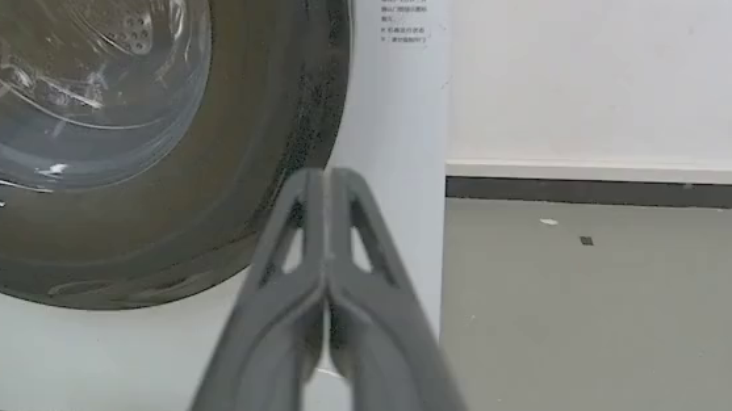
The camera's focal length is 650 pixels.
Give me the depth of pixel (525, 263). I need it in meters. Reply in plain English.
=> About 0.953 metres from the camera.
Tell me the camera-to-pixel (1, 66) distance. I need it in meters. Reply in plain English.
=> Around 0.519 metres.
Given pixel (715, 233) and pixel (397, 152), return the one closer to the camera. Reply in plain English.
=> Going with pixel (397, 152).
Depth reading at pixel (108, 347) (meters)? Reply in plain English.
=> Estimated at 0.613 metres.
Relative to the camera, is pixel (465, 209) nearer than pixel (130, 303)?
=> Nope
